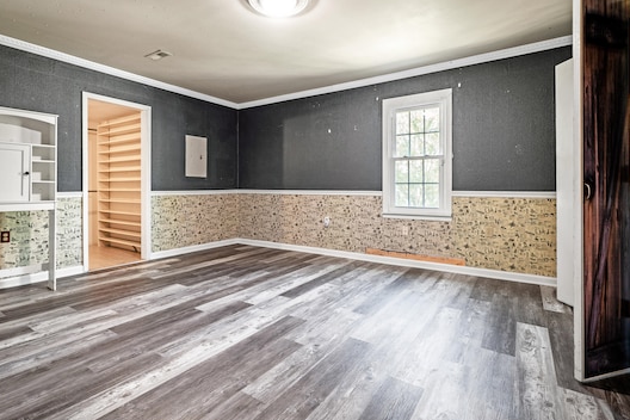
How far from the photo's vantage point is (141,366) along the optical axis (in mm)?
1956

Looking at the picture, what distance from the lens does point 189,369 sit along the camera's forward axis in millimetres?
1952

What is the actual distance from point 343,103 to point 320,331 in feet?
12.4

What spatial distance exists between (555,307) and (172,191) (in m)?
4.99

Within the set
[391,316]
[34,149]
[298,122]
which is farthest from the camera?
[298,122]

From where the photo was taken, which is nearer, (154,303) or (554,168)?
(154,303)

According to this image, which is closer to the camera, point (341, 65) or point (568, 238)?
point (568, 238)

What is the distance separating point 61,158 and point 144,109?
1.38m

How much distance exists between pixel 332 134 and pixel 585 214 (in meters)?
3.88

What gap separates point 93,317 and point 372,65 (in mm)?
4129

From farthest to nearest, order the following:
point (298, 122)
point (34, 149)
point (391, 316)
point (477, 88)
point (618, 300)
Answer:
point (298, 122) → point (477, 88) → point (34, 149) → point (391, 316) → point (618, 300)

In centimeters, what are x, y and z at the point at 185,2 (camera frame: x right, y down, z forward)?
(-109, -174, 287)

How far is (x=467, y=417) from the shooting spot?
1.61 m

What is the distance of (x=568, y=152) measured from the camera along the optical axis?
10.7 feet

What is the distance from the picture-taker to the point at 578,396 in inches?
70.9

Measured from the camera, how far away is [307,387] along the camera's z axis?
1819 millimetres

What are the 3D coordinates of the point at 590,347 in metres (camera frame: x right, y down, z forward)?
(1.49, 0.75, 1.96)

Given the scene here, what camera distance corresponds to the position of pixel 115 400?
1635 mm

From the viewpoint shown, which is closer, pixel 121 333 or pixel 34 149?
pixel 121 333

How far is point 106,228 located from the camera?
6.23 m

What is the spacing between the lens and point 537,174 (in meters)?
3.97

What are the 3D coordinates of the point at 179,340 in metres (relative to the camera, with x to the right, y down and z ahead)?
(-0.93, 0.90, 2.31)

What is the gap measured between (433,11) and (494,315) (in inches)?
105
